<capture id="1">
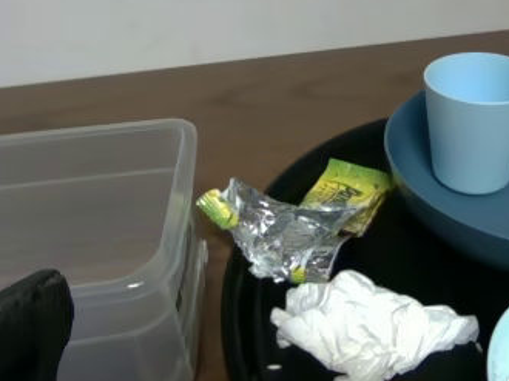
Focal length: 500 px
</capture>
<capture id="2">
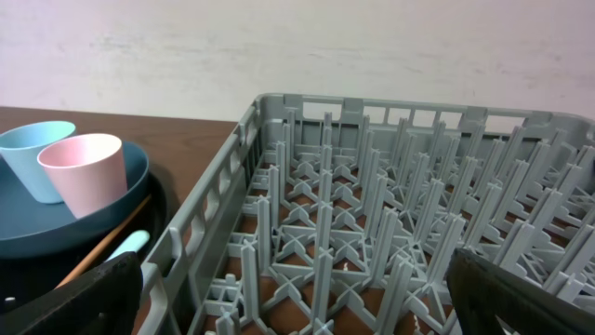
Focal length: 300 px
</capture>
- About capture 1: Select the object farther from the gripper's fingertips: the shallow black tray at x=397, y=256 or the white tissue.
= shallow black tray
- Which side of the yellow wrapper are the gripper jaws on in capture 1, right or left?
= left
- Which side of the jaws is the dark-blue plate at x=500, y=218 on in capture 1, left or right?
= right
